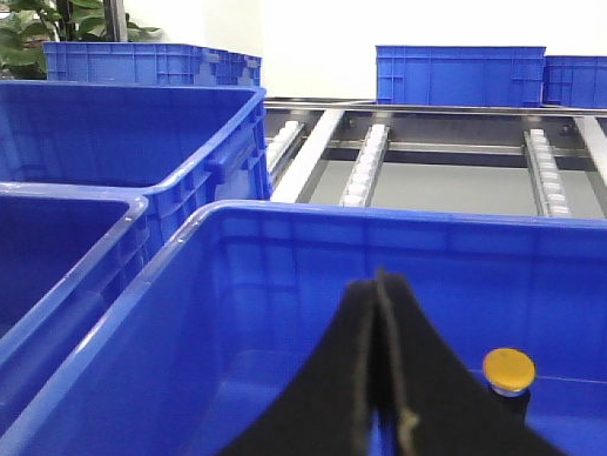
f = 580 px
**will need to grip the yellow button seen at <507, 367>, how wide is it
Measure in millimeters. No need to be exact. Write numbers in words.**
Thirty-seven millimetres

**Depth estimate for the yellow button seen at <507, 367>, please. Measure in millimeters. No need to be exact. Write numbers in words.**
Four hundred thirty-six millimetres

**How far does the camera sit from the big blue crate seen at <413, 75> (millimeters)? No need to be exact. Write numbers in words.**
One thousand five hundred nineteen millimetres

